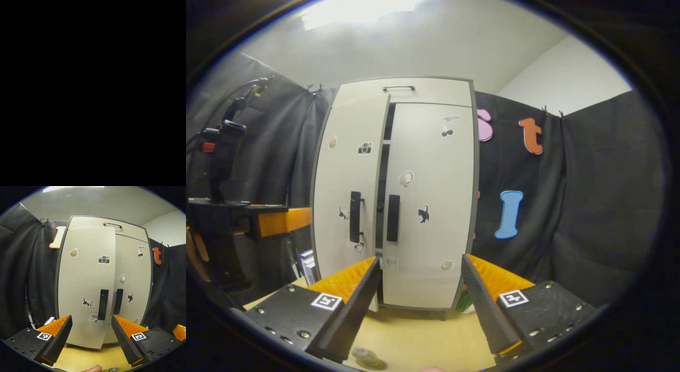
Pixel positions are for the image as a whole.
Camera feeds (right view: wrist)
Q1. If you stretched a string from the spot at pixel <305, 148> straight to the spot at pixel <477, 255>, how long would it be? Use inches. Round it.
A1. Roughly 47 in.

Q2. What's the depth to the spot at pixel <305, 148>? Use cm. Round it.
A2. Its depth is about 69 cm.

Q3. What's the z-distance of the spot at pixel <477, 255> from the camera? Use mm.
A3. It's about 869 mm away.

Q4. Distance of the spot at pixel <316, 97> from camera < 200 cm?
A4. yes

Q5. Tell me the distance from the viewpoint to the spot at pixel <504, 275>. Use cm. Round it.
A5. About 10 cm from the camera.

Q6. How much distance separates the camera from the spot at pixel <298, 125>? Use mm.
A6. It's roughly 656 mm from the lens.

